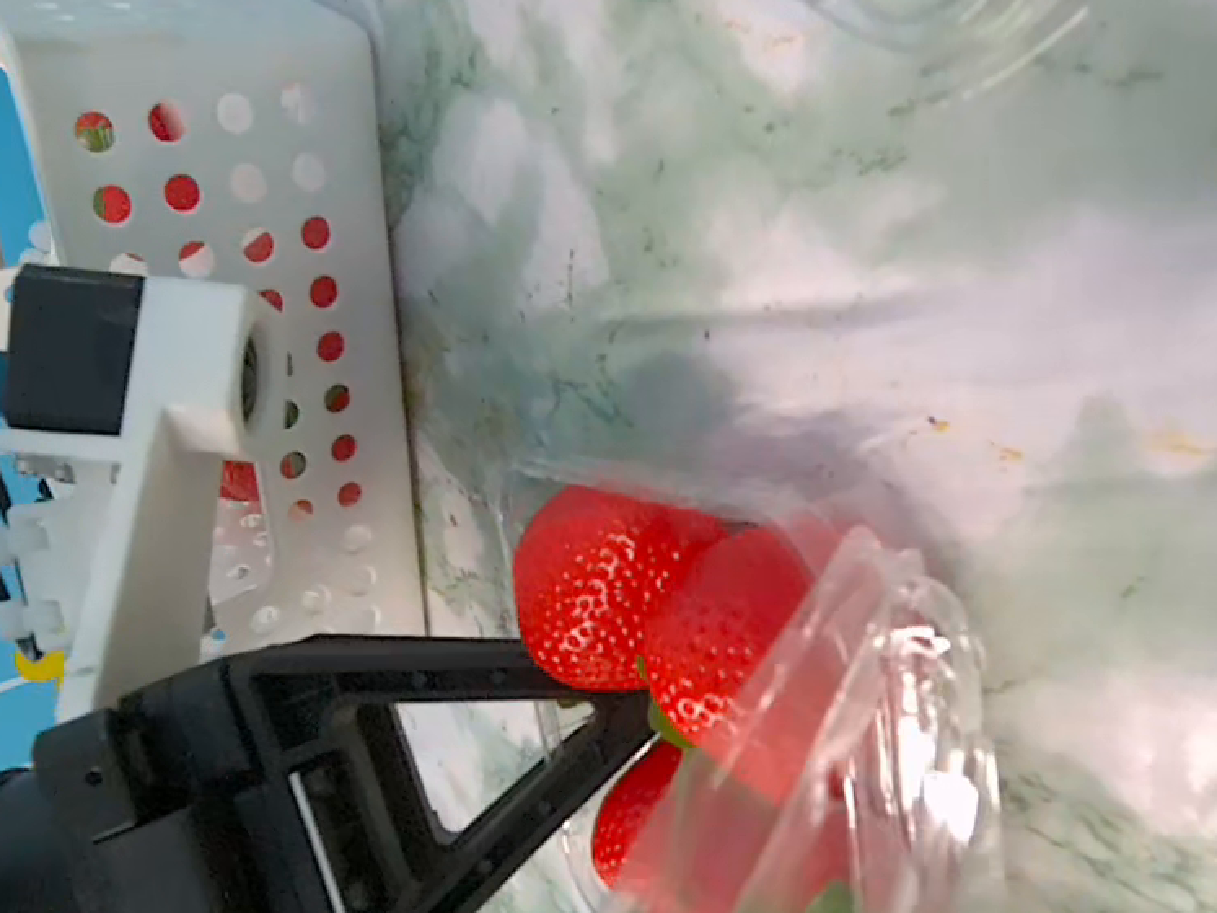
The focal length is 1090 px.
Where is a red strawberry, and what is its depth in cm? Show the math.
Location: (610, 546)
Edge pixels: (547, 671), (641, 500)
Apparent size = √((641 − 547)² + (671 − 500)²) = 195 px
Actual size ≈ 3.4 cm
Distance from the camera = focal length × actual size / apparent size = 1090 × 3.4 / 195 = 19.0 cm
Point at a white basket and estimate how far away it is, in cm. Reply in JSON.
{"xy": [197, 85], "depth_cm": 24.2}
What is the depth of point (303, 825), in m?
0.20
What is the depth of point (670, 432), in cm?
20.0
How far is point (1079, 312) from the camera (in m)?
0.13
